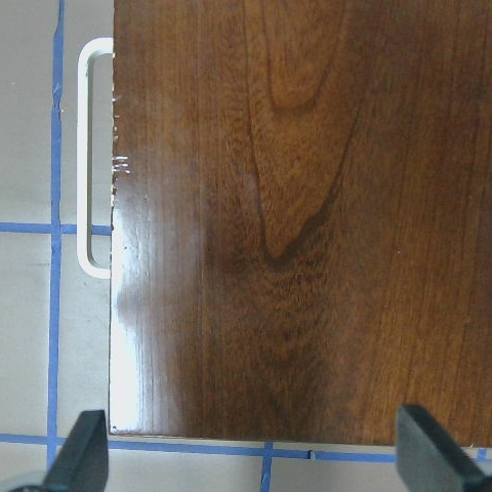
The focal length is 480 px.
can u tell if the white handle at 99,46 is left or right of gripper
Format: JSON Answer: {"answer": "left"}
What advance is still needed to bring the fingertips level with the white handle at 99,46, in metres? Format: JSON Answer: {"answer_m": 0.182}
